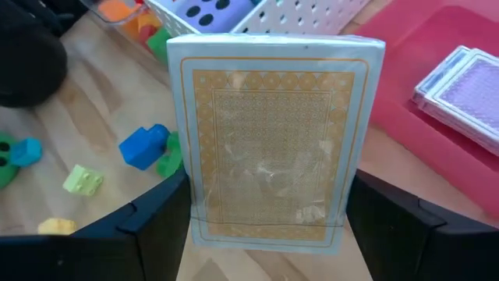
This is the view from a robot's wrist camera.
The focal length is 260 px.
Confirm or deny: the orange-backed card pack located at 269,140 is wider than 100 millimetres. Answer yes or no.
No.
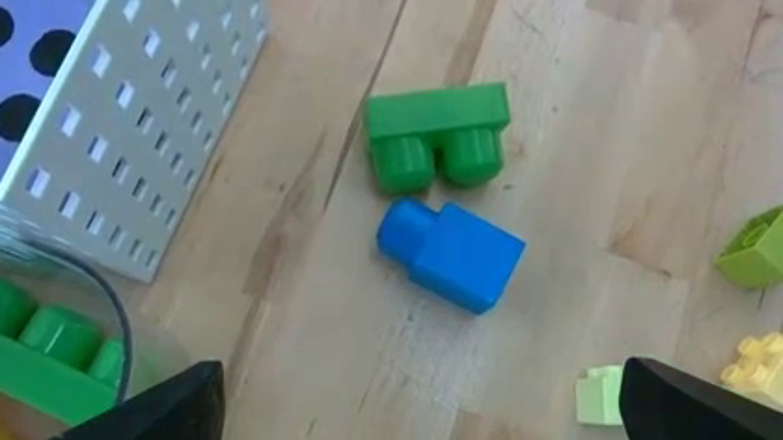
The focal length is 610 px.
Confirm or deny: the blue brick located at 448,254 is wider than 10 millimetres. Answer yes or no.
Yes.
